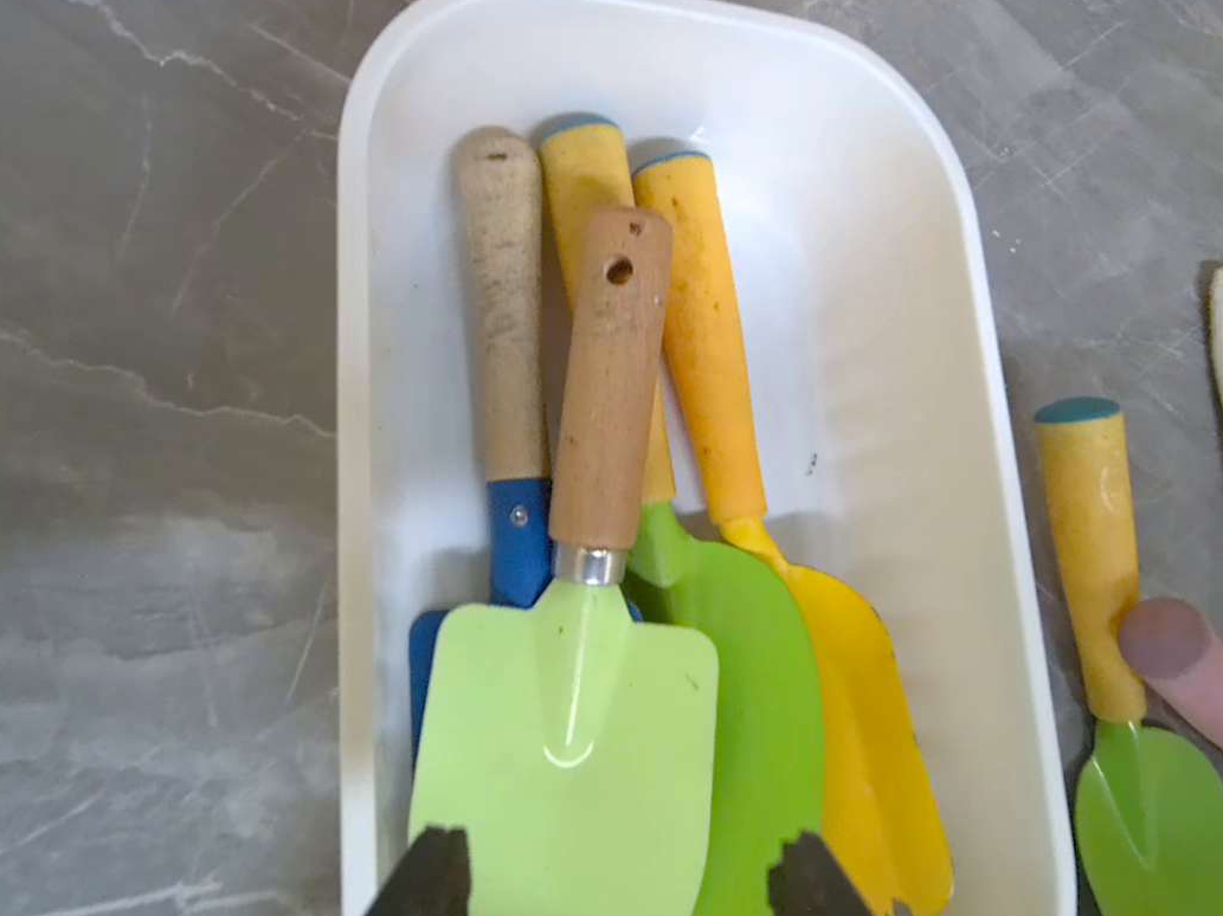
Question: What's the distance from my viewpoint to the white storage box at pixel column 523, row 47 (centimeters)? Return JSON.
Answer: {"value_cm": 19.6}

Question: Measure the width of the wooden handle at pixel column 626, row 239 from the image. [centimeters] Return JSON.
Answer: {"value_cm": 2.2}

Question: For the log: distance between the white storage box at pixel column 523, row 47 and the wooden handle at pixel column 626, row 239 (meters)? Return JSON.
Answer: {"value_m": 0.052}

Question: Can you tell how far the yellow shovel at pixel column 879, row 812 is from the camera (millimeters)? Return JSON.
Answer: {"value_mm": 204}

